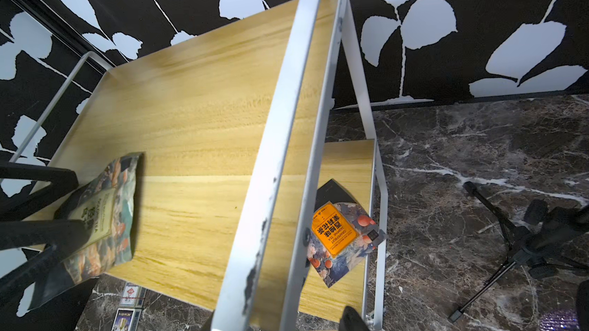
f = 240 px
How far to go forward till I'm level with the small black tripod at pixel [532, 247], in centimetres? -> 13.5 cm
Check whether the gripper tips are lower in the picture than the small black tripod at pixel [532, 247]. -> yes
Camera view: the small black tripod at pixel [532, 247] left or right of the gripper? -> right
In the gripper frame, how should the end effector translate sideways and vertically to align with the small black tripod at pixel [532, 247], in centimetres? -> right by 26.9 cm / down by 8.4 cm
